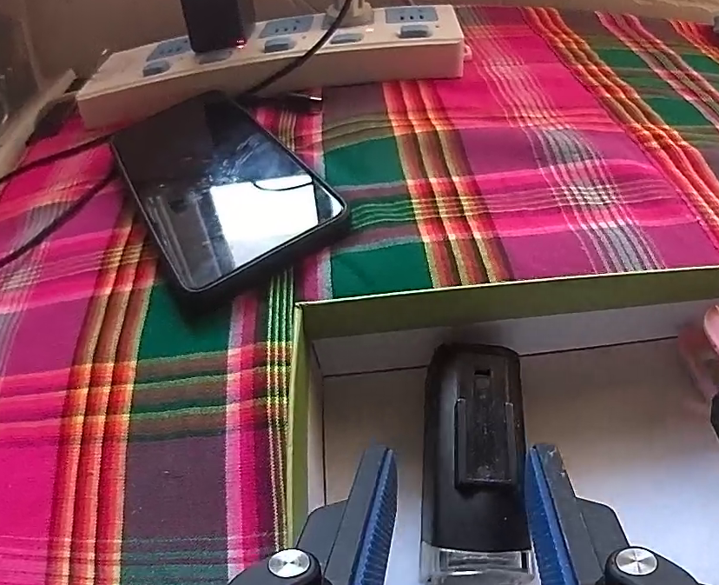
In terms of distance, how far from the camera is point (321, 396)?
0.161 meters

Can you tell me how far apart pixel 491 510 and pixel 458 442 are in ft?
0.064

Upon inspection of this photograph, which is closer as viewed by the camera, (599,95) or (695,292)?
(695,292)

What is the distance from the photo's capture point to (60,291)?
0.219m

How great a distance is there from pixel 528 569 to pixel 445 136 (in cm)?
20.4

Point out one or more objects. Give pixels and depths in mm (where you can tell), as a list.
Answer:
- white power strip (387, 58): 297 mm
- black phone (233, 191): 232 mm
- clear lens (477, 567)

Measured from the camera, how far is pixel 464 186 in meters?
0.230

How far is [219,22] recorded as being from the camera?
0.300 meters

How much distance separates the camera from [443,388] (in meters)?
0.140

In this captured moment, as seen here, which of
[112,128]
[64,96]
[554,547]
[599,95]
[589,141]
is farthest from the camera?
[64,96]

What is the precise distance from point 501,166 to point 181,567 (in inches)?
8.21

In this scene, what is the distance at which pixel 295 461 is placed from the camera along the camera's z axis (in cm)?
12.0

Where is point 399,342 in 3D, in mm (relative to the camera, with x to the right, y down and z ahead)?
(12, 15, 158)

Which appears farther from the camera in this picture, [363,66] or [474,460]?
[363,66]

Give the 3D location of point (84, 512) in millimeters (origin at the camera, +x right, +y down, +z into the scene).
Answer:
(-94, 69, 149)

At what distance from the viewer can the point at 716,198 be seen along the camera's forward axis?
0.708 feet

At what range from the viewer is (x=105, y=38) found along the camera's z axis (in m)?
0.416

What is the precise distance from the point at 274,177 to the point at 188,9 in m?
0.156
